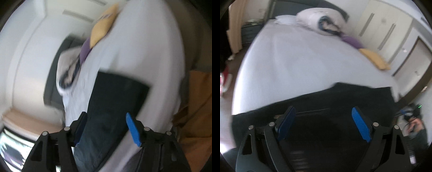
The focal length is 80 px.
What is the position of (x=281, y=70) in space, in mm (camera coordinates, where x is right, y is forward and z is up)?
(-152, 259, 56)

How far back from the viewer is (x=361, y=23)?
1630 mm

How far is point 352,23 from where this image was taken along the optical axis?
1799 millimetres

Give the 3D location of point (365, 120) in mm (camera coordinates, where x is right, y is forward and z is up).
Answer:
(44, 74, -37)

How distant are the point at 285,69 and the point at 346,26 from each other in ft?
4.323

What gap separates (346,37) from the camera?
0.961m

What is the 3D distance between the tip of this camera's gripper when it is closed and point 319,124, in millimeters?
54

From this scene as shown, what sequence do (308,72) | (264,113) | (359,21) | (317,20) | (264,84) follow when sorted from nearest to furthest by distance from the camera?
1. (264,113)
2. (264,84)
3. (308,72)
4. (317,20)
5. (359,21)

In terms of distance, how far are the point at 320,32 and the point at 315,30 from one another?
6.1 centimetres

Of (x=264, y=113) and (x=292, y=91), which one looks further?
(x=292, y=91)

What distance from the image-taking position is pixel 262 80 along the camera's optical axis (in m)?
0.202

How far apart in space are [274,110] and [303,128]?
7.1 cm

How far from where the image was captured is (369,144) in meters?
0.041

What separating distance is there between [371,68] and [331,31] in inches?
27.24

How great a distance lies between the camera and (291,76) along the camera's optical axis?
0.841 feet

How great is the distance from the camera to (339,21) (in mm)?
875

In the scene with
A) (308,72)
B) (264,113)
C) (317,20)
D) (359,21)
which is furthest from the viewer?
(359,21)

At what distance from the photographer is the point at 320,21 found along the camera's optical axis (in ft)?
2.203

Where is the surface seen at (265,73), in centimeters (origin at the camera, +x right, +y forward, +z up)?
(-19.8, 22.2, 4.1)

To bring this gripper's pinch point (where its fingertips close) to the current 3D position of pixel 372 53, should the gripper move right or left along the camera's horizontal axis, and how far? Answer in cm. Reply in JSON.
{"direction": "right", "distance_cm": 63.0}

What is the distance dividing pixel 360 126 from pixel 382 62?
1.016 m

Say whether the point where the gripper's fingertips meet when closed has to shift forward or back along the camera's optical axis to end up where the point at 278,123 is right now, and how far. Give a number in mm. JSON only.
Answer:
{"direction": "back", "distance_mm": 65}

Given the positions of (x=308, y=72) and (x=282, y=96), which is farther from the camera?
(x=308, y=72)

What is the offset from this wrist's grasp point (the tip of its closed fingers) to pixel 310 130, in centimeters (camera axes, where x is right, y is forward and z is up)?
(-2.6, 1.2, -5.3)

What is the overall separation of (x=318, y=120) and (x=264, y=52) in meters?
0.384

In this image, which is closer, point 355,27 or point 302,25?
point 302,25

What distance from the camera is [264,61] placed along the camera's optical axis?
25.5 centimetres
